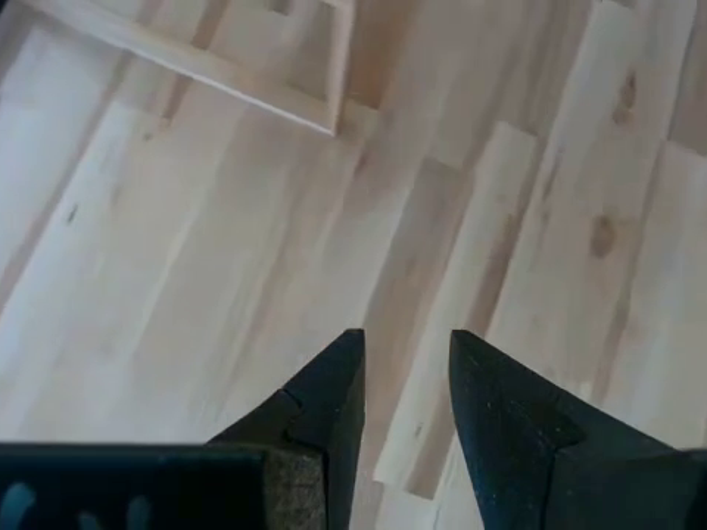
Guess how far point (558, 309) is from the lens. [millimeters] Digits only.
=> 350
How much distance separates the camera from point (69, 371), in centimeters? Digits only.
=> 31.6
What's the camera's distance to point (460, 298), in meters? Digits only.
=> 0.346
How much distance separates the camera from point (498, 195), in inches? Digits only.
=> 14.2
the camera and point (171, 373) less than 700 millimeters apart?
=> yep
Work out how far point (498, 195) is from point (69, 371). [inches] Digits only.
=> 12.8
